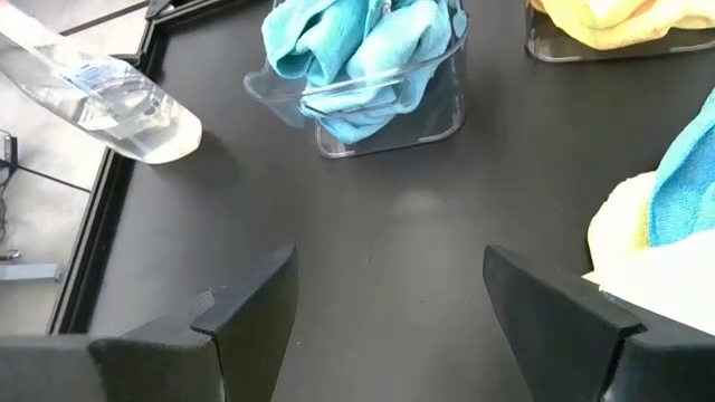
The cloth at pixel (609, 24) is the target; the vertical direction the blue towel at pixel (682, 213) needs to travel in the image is up.
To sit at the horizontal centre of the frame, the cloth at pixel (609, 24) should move left.
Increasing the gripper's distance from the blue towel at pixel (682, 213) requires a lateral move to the left.
